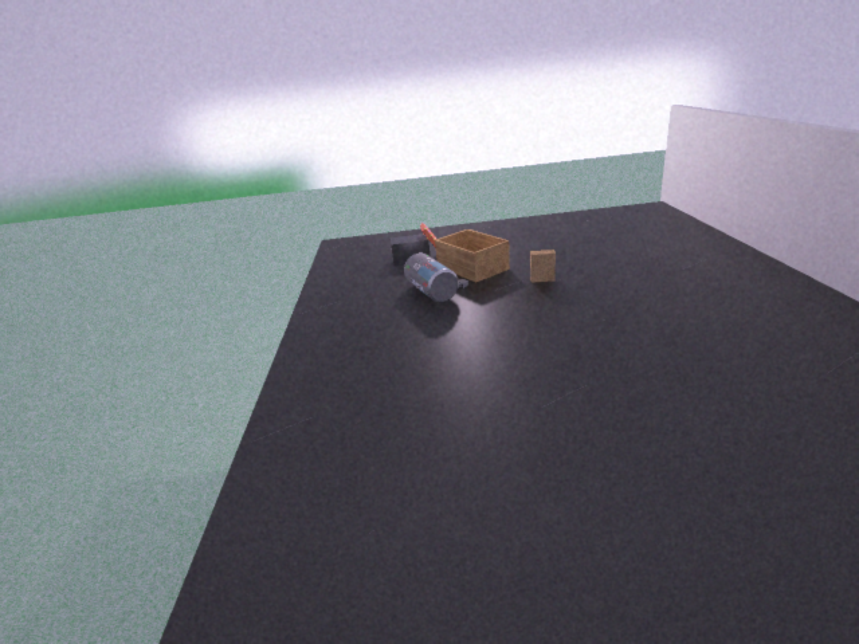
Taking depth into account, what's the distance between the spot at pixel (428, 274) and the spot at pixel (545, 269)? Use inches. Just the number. 9.3
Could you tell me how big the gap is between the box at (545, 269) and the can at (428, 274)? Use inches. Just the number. 5.9
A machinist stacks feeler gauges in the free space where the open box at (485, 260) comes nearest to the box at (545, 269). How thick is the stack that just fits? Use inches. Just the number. 2.8
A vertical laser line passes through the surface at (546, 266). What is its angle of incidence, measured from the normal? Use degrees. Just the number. 90
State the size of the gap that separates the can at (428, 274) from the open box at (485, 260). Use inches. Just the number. 1.9
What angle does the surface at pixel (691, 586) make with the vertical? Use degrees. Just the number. 90
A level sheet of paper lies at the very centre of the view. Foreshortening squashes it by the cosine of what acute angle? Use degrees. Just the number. 63
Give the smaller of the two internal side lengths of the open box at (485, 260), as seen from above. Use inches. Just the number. 3.5
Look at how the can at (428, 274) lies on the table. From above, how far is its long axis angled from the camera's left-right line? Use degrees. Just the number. 65
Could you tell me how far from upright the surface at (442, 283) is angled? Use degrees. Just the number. 0
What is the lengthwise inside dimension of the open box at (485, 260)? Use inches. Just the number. 4.9
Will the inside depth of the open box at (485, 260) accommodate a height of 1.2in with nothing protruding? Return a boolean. true
